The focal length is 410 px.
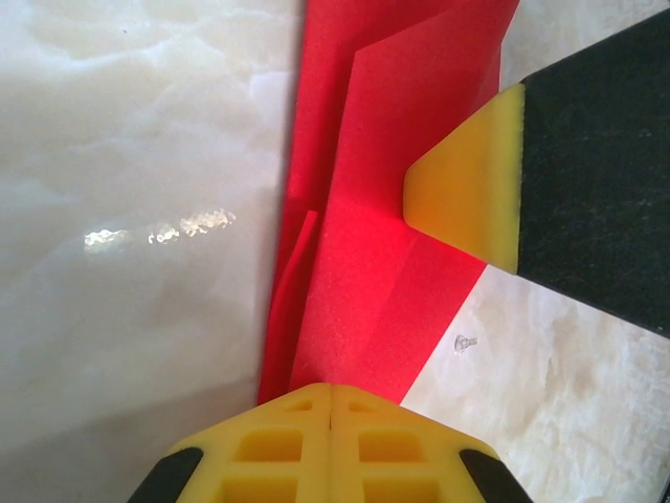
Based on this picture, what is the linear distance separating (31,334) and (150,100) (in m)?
0.048

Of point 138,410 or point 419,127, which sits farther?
point 419,127

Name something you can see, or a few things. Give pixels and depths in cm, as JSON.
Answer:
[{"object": "paper", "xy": [378, 211], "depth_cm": 11.1}]

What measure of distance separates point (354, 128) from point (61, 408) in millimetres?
87

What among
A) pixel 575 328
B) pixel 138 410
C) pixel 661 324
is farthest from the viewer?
pixel 575 328

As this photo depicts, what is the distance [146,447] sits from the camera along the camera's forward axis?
0.262 ft

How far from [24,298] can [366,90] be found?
3.50 inches

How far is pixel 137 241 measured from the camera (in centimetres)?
7.9

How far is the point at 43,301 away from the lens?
0.070 m

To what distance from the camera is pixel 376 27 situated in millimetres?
113

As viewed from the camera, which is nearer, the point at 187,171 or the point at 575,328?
the point at 187,171

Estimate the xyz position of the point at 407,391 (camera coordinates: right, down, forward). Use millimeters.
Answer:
(25, 42, 127)

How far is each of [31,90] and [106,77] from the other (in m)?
0.012

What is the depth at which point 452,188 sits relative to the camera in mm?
81

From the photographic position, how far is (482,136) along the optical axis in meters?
0.069

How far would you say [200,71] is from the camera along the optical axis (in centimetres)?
8.6

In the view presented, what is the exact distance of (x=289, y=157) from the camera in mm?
100

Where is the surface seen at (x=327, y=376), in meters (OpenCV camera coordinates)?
(0.000, 0.031, 0.104)
